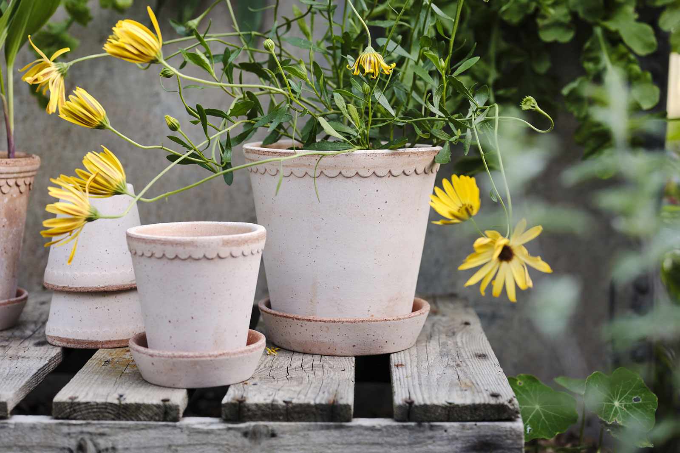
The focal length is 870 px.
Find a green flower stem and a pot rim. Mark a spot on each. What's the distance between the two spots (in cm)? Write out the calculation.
Green flower stem: at (250, 165), depth ≈ 77.1 cm
Pot rim: at (362, 152), depth ≈ 79.4 cm
Offset across the image ≈ 10.1 cm
Depth offset = 79.4 − 77.1 = 2.3 cm
Straight-line distance = √(offset across the image² + depth offset²) = √(10.1² + 2.3²) = 10.4 cm
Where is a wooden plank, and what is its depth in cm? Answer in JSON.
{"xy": [116, 392], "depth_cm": 73.5}
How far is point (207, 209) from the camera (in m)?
1.11
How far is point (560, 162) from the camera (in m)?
1.10
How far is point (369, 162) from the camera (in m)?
0.80
